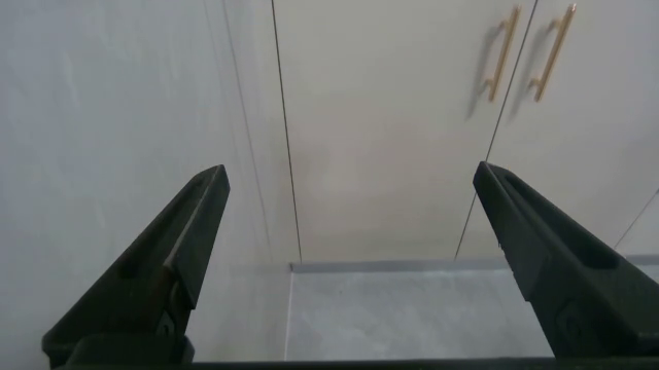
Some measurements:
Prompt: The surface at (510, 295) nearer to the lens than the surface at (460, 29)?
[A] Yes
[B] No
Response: [B]

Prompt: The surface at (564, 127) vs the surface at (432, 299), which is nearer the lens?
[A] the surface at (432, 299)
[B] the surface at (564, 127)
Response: [B]

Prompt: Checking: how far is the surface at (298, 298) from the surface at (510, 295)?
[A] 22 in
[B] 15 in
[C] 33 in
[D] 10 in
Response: [A]

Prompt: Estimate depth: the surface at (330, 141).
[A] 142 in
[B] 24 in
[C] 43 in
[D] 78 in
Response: [B]

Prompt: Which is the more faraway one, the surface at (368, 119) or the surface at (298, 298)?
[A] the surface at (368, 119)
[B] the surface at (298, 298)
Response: [B]

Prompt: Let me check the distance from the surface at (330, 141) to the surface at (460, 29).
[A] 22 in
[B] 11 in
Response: [B]

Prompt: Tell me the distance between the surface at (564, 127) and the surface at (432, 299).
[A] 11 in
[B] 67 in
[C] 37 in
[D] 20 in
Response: [D]

